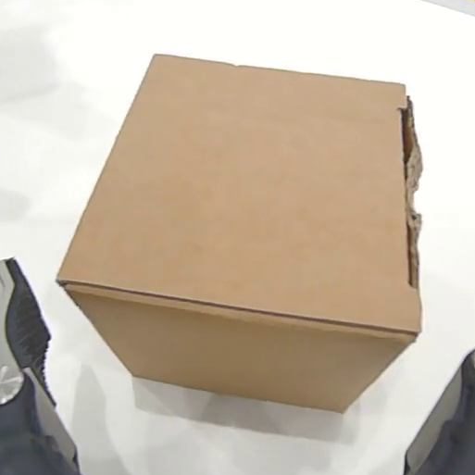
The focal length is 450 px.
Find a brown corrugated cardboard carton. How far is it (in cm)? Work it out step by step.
Location: (242, 251)
Edges: (83, 213), (416, 253)
Span in pixels = √((416 − 83)² + (253 − 213)²) = 335 px
Actual span ≈ 6.9 cm
Depth = focal length × actual span ÷ span in pixels = 450 × 6.9 ÷ 335 = 9.3 cm
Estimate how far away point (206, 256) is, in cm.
8.7
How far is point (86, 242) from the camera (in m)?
0.09
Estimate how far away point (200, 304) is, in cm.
8.3
